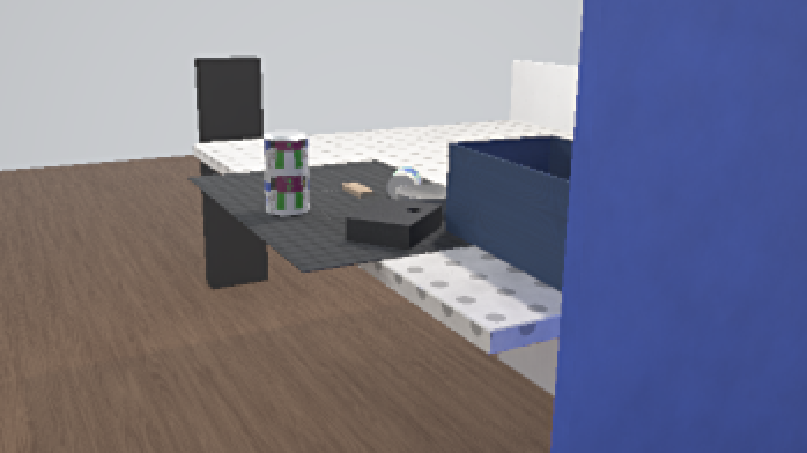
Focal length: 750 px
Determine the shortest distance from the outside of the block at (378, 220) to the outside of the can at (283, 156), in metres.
approx. 0.113 m
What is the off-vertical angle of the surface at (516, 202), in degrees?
approx. 0°
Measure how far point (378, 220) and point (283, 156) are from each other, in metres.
approx. 0.197 m
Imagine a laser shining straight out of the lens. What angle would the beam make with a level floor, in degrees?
approx. 16°
